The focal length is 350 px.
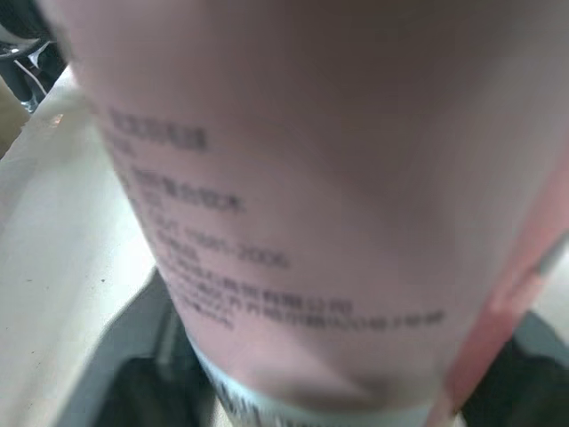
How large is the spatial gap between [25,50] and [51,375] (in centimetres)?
25.7

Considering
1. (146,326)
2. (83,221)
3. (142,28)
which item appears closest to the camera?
(142,28)

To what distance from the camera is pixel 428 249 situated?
42 millimetres

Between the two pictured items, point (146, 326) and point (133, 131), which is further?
point (146, 326)

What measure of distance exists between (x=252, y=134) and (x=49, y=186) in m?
0.186

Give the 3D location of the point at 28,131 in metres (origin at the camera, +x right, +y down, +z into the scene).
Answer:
(-0.167, -0.054, 0.222)

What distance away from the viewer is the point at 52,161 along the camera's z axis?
0.641 feet

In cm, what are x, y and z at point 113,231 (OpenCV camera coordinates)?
(-7.6, 0.7, 15.3)

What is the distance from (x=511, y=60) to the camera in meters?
0.033

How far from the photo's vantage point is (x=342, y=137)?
3.5 cm

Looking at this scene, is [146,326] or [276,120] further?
[146,326]

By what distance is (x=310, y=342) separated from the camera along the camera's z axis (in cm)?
5.0

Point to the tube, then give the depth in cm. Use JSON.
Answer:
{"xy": [312, 179], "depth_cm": 3.7}

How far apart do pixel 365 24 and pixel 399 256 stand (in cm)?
2.5

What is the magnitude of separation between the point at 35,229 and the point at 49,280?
3.5cm

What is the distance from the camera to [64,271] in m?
0.139

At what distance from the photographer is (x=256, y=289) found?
0.047 m

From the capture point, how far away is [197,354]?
0.061 metres
